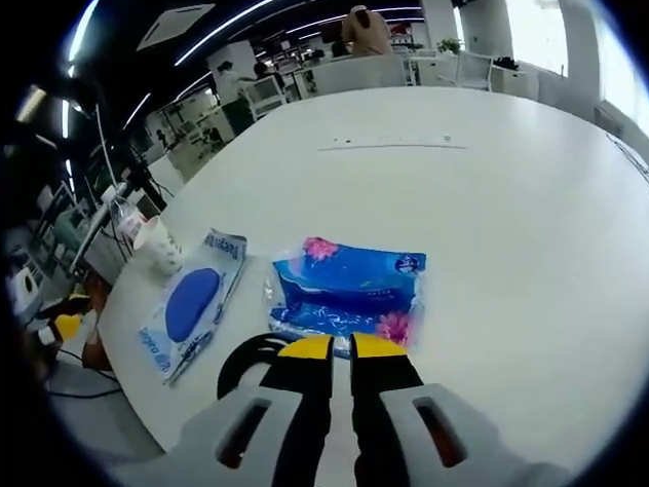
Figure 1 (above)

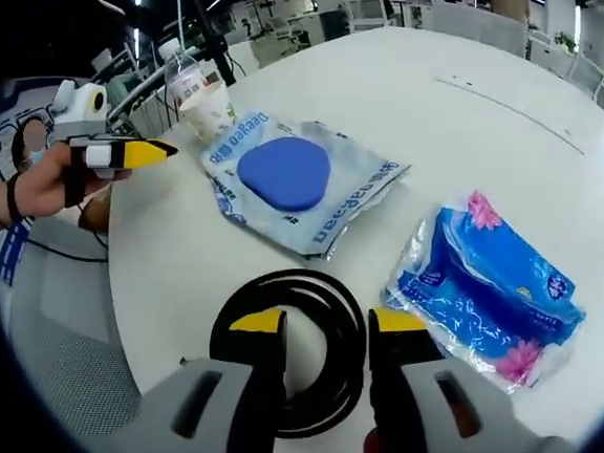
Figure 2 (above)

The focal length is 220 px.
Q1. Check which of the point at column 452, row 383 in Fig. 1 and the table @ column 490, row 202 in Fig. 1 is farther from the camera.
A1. The more distant is the table @ column 490, row 202 in Fig. 1.

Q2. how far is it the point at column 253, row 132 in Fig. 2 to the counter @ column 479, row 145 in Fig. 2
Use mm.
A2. About 261 millimetres.

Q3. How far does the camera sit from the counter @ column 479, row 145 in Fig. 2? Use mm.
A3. 165 millimetres or so.

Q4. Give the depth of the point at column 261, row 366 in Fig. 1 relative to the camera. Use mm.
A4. The point at column 261, row 366 in Fig. 1 sits about 172 millimetres away.

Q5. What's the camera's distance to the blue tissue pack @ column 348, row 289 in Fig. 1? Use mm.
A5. 170 millimetres or so.

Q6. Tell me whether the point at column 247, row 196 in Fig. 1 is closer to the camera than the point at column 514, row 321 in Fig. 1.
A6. No.

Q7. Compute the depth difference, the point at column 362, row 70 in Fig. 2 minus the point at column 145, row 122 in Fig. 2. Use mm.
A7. That's about -892 millimetres.

